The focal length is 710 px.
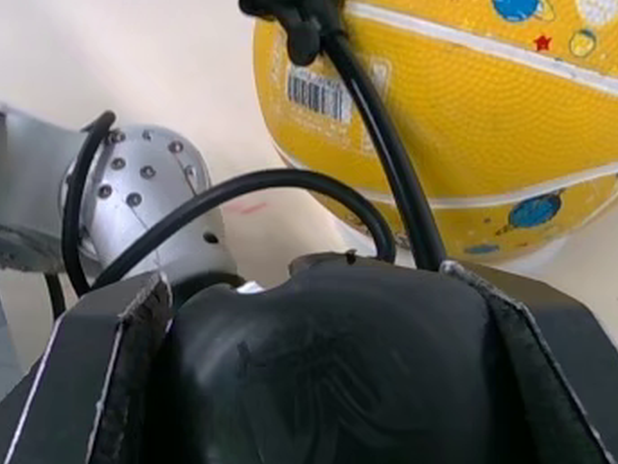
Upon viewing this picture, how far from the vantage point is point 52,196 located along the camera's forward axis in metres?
0.257

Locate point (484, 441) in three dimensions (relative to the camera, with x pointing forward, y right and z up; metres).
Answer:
(0.071, 0.017, -0.021)

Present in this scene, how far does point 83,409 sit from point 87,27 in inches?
19.81

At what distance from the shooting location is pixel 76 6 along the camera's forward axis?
0.542m

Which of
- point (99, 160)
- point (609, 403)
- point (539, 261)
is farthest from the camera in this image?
point (539, 261)

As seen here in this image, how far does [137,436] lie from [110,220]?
17.8 centimetres

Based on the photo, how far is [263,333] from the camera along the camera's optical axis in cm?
7.7

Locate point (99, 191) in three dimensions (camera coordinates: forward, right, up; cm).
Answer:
(24.8, -7.6, 1.5)

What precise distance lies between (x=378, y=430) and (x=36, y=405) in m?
0.033

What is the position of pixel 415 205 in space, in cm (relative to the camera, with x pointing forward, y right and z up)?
(17.0, 2.5, 0.6)

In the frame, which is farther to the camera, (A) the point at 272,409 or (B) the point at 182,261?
(B) the point at 182,261

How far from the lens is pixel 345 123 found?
0.245m

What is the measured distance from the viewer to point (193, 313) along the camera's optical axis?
8.5 cm

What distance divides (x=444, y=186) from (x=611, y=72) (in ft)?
0.199

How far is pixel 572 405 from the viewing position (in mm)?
67

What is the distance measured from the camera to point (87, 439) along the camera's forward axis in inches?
2.39

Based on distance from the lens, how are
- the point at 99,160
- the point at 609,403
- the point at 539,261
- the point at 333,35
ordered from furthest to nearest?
the point at 539,261 → the point at 99,160 → the point at 333,35 → the point at 609,403

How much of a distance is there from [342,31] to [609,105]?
0.089 m

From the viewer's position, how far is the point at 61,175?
0.848 ft

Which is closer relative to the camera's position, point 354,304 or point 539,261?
point 354,304

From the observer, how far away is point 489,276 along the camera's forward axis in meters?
0.092

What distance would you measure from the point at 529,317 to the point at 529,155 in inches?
6.55

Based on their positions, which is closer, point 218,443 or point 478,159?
point 218,443
